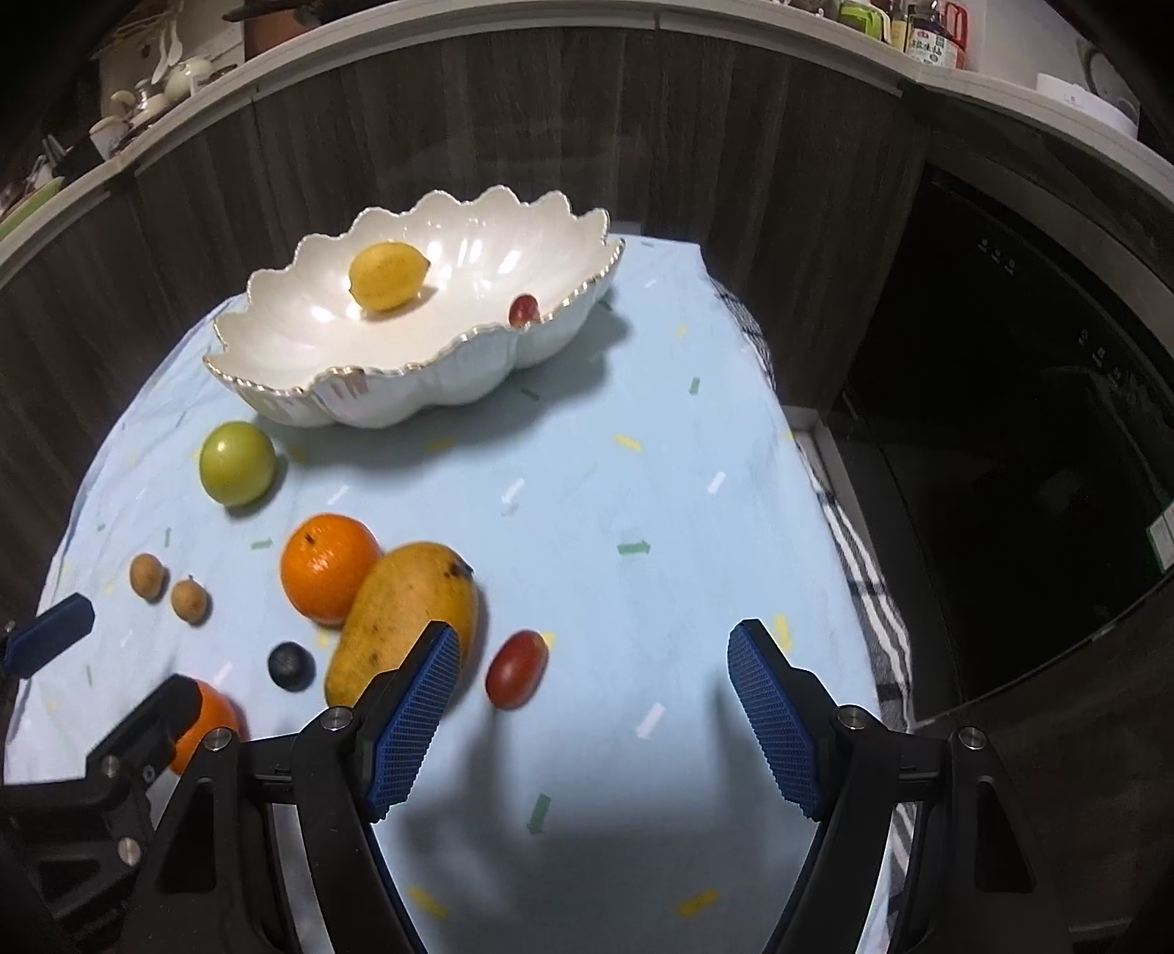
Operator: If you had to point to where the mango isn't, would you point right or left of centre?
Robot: Right
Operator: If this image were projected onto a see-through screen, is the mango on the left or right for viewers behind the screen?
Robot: Right
